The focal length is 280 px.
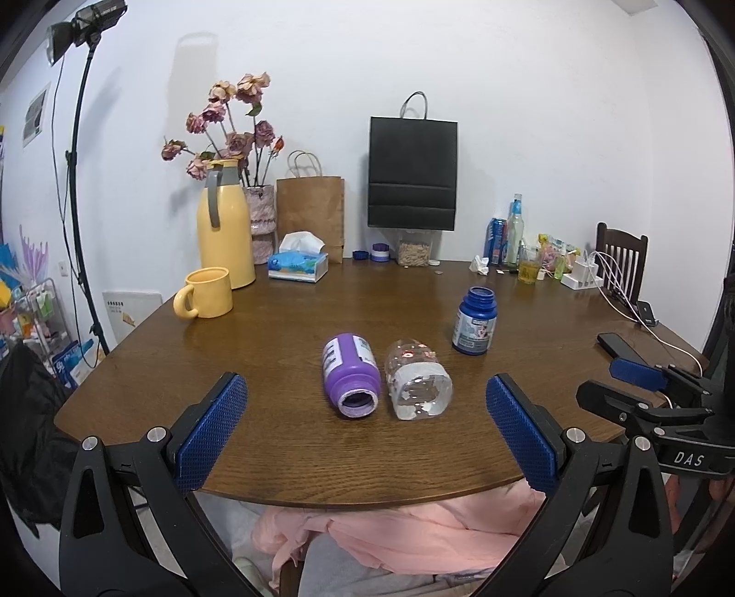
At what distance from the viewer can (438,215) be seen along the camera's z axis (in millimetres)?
765

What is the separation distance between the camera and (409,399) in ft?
0.985

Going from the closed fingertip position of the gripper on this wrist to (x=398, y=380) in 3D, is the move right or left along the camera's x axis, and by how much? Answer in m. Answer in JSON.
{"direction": "right", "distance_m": 0.035}

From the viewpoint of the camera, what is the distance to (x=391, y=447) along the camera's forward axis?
26.1 centimetres

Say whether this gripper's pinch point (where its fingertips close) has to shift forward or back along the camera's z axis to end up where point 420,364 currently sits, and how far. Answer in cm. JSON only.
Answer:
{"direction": "forward", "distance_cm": 16.7}

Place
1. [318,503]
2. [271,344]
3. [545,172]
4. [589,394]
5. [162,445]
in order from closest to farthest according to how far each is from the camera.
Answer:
[162,445]
[589,394]
[318,503]
[271,344]
[545,172]

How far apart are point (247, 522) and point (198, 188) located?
97.3cm

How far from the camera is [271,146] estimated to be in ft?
2.547

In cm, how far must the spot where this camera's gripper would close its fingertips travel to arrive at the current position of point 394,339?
34.1

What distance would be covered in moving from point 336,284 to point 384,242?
1.026 feet

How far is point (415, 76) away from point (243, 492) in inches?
41.74

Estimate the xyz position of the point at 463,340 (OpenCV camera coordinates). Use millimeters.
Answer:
(153, 74, 418)

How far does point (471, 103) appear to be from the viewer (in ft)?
2.456

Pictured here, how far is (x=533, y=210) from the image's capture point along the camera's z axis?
0.899m

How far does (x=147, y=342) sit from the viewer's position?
1.270ft

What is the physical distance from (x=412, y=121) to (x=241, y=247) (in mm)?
564

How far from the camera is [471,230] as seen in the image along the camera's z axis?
3.042 feet

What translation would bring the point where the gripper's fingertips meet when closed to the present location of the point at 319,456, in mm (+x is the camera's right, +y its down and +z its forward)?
(-45, 129, 115)

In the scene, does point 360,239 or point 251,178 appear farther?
point 360,239

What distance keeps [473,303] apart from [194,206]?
938 millimetres

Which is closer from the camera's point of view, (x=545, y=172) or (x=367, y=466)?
(x=367, y=466)

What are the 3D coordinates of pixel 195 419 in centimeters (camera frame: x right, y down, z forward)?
(-5.3, 4.0, 7.0)

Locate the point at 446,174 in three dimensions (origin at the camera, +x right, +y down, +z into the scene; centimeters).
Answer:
(22.6, -32.9, 72.1)

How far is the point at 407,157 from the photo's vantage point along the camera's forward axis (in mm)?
714

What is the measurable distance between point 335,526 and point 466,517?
0.139 metres

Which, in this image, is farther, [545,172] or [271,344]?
[545,172]

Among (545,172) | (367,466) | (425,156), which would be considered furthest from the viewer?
(545,172)
